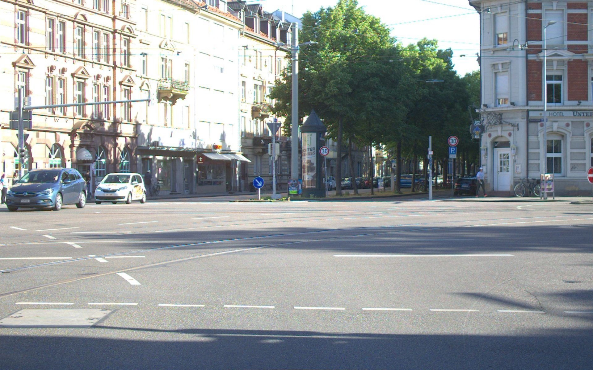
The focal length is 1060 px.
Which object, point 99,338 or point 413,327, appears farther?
point 413,327

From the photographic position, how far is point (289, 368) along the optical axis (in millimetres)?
7808

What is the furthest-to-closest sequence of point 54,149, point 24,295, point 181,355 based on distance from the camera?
point 54,149 > point 24,295 > point 181,355

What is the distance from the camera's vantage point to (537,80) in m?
57.5

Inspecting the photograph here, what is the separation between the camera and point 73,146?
6678 centimetres

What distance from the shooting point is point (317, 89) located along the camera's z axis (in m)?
68.7

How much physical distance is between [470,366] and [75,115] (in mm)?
60938

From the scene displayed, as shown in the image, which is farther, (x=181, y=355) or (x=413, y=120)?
(x=413, y=120)

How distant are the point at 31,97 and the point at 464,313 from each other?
50.4 m

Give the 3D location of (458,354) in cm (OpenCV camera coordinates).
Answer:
(131, 139, 849)

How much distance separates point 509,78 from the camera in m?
59.0

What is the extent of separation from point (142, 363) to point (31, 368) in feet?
2.75

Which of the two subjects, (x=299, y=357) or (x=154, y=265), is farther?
(x=154, y=265)

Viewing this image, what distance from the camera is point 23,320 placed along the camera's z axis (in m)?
9.72

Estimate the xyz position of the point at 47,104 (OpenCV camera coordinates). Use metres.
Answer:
(-14.81, -4.57, 63.42)

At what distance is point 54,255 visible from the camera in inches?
662

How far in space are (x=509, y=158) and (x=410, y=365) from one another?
52405mm

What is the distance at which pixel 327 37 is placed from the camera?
6973cm

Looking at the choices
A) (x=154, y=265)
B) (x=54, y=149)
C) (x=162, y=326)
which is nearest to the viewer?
(x=162, y=326)

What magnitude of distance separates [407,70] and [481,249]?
170ft

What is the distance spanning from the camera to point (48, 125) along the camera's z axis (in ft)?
207

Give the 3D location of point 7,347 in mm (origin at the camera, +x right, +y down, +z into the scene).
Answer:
(-2251, 1297, 8304)

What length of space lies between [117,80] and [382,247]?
2211 inches
